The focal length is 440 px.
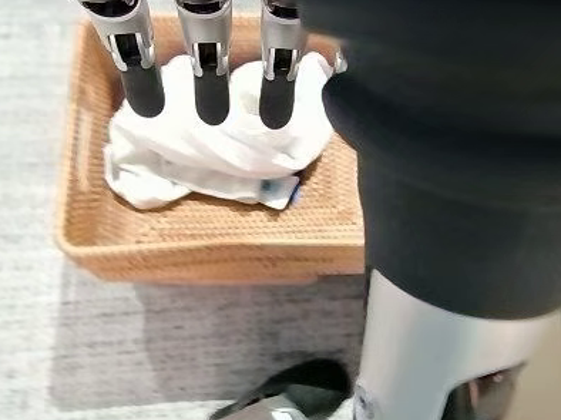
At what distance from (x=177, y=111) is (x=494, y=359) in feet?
1.482

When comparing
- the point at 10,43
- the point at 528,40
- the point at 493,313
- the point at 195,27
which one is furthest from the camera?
the point at 10,43

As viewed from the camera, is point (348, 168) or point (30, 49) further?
point (30, 49)

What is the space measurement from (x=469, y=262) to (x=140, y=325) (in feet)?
1.881

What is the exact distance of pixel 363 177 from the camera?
7.6cm

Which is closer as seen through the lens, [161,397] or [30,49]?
[161,397]

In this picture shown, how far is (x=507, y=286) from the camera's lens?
0.070 meters

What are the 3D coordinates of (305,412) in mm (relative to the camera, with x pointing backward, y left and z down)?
(-533, -29, 241)

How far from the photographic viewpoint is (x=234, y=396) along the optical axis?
1.851 feet

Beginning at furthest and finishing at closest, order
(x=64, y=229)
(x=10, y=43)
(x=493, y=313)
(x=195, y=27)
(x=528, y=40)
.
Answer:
(x=10, y=43) > (x=64, y=229) > (x=195, y=27) > (x=493, y=313) > (x=528, y=40)

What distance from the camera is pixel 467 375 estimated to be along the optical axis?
8.5cm

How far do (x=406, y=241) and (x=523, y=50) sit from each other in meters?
0.032

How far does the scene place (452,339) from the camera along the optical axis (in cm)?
8.0

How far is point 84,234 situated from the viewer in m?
0.455

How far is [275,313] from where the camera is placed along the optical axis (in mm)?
608

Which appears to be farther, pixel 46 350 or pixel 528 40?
pixel 46 350

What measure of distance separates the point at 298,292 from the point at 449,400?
537 millimetres

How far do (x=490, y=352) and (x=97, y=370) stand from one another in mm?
575

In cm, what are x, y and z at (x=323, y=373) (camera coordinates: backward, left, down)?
(-57.3, -5.5, 20.9)

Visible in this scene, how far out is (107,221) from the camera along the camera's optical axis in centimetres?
50.3

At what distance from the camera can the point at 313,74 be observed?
1.726 feet

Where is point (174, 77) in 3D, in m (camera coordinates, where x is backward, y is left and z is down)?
(-0.501, 0.123, -0.154)

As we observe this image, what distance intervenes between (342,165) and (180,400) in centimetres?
36.4
